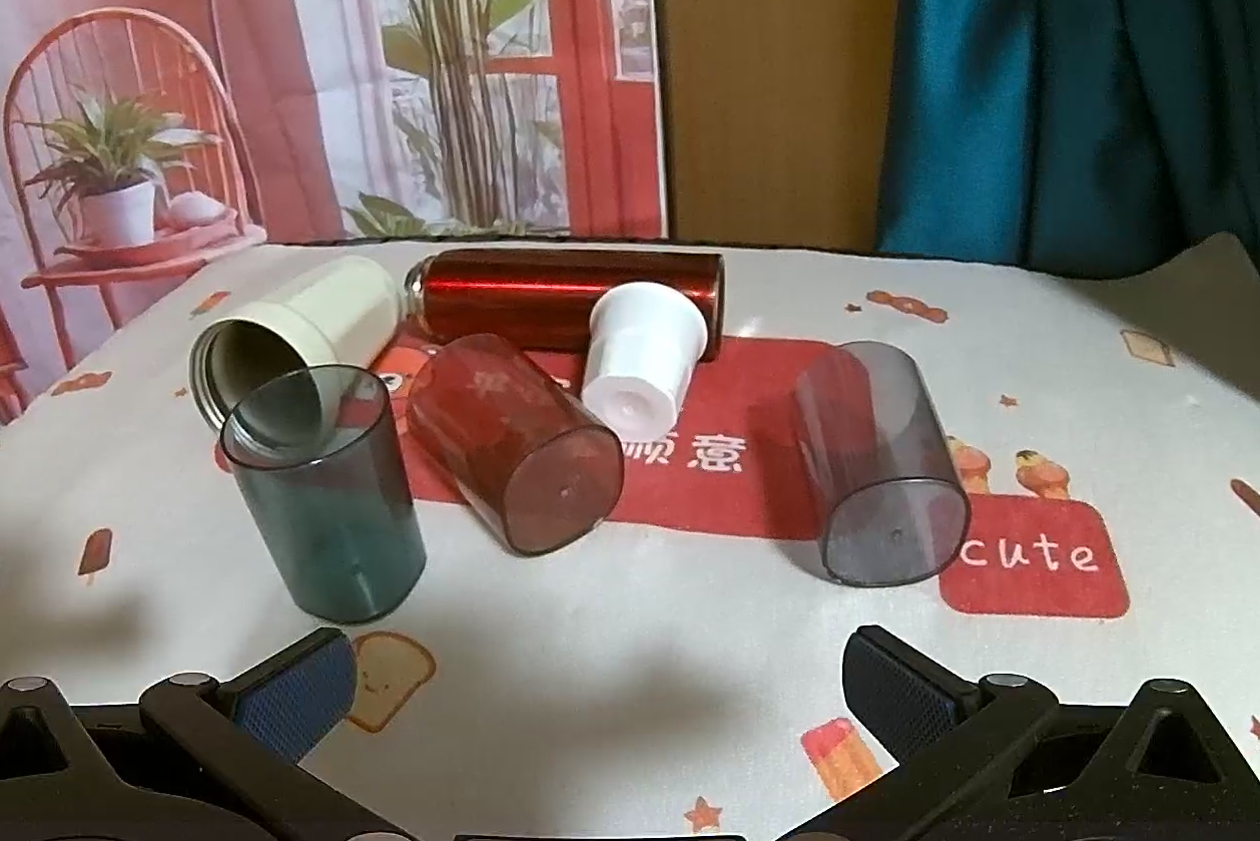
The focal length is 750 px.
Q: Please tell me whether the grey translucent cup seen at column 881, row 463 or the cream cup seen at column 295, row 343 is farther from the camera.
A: the cream cup
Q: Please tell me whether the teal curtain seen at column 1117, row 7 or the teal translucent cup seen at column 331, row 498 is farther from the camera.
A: the teal curtain
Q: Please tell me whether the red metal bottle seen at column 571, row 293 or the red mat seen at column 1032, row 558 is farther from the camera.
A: the red metal bottle
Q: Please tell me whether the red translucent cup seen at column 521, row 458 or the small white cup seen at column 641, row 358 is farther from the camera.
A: the small white cup
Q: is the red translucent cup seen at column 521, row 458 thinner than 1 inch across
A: no
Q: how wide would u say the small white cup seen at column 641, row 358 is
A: 2.2 inches
